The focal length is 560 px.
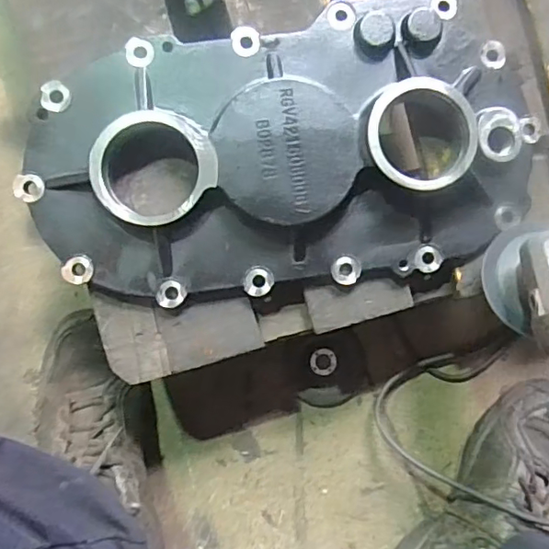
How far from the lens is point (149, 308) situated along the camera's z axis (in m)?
0.469

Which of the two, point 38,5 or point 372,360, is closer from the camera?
point 38,5

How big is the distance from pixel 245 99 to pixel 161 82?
0.236 ft

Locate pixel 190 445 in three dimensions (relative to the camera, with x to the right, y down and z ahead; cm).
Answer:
(-8.9, 18.3, 62.2)

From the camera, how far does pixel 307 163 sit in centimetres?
42.8

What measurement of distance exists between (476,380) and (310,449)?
199mm

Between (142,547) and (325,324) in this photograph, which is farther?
(142,547)

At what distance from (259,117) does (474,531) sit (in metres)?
0.430

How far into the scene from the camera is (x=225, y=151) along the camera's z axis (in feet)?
1.396

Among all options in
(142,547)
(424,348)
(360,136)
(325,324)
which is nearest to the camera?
(360,136)

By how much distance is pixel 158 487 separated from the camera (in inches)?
24.34

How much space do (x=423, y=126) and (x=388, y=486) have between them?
1.280 ft

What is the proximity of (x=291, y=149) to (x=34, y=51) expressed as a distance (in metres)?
0.219

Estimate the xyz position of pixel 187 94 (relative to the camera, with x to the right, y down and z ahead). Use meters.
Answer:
(-0.070, -0.144, 0.444)

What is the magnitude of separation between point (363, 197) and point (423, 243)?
0.205 feet

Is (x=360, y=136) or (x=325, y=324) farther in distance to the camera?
(x=325, y=324)

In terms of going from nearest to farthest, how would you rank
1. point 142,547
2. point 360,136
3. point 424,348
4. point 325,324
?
1. point 360,136
2. point 325,324
3. point 142,547
4. point 424,348

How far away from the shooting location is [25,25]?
0.449 meters

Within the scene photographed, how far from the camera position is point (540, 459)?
1.809ft

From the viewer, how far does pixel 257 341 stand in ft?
1.574

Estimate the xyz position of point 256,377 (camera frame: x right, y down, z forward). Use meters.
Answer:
(-0.019, 0.111, 0.619)

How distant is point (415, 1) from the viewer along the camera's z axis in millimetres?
444

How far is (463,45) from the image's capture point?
445 millimetres
